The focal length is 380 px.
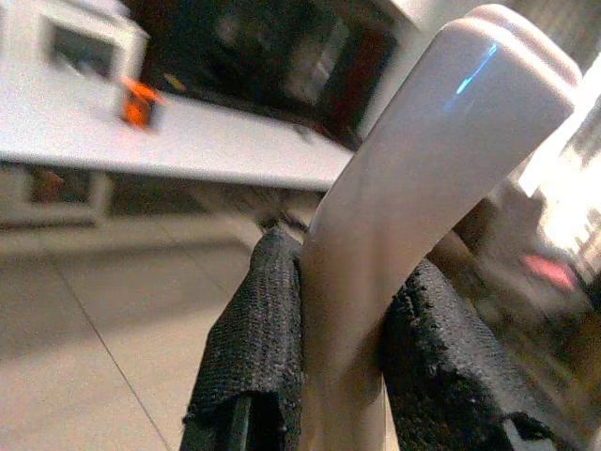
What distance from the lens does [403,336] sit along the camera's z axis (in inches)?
2.60

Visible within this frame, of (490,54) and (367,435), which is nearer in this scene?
(490,54)

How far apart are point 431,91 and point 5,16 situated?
1.404m

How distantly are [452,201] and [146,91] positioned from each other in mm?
856

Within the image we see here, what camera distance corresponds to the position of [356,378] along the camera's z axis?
0.255 feet

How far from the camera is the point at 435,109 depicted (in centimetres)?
6.4

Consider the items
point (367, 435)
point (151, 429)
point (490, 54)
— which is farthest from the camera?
point (151, 429)

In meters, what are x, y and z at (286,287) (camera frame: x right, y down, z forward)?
(-0.003, 0.011, 0.067)

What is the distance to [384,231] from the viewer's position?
6.7 centimetres

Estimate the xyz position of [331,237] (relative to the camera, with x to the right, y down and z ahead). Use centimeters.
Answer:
(0.6, 0.3, 7.2)

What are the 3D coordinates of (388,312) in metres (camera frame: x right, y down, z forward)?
(0.016, 0.017, 0.072)

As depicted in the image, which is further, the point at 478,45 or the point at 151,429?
the point at 151,429

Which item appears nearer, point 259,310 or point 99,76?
point 259,310

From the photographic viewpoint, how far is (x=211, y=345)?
0.063m

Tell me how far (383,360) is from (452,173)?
3.8 cm

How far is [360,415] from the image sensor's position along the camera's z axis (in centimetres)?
8.2

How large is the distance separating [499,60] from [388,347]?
0.053 m

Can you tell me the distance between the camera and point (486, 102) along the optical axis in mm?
63

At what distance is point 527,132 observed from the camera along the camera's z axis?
2.54 inches

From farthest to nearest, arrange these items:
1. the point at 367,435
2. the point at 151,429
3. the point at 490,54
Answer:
the point at 151,429, the point at 367,435, the point at 490,54

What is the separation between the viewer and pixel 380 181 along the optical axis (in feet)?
0.218

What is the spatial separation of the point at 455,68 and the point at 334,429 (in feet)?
0.252

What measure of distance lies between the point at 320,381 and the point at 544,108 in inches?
2.57
